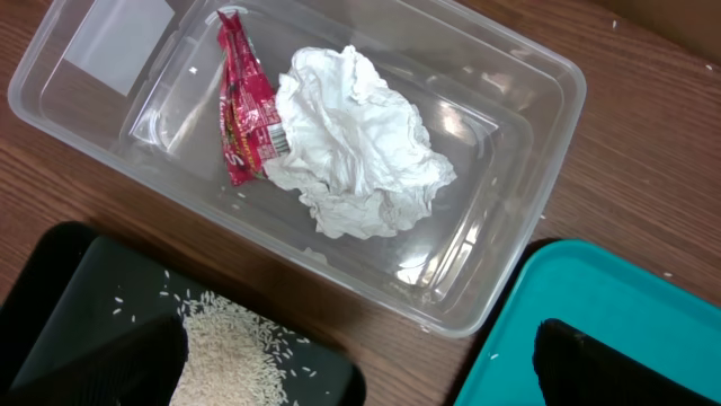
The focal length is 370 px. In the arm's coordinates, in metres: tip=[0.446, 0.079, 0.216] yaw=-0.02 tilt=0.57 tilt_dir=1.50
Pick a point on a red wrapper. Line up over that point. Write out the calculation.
Red wrapper: at (254, 135)
Where the gripper would land: (351, 284)
Gap right in the image ≈ -0.080 m
Gap up in the image ≈ 0.111 m
Image right, in the arm's axes = (cos(yaw), sin(yaw)) = (cos(-0.02), sin(-0.02)) = (1.000, -0.020)
Image up, in the arm's axes = (-sin(yaw), cos(yaw)) = (0.020, 1.000)
Move = gap right × image right + gap up × image up = -0.080 × (1.000, -0.020) + 0.111 × (0.020, 1.000) = (-0.078, 0.113) m
Target = tip + move = (0.446, 0.079) + (-0.078, 0.113) = (0.368, 0.192) m
Length of the move = √((-0.078)² + 0.113²) = 0.137 m
Lined up before the move (within 0.02 m)? 0.137 ≥ 0.02, so no
